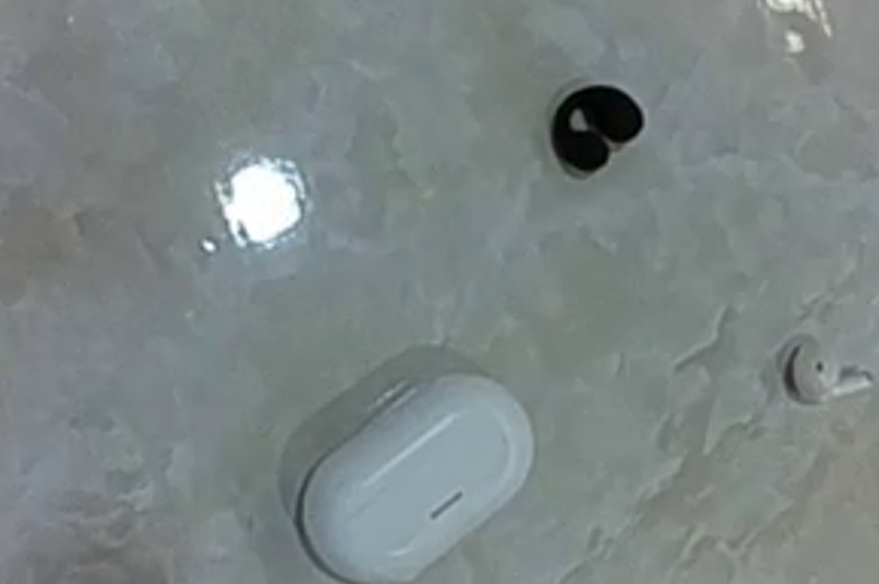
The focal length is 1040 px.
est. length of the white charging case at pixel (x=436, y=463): 7 cm
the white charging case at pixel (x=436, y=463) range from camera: 26 cm
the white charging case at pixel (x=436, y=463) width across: 4 cm
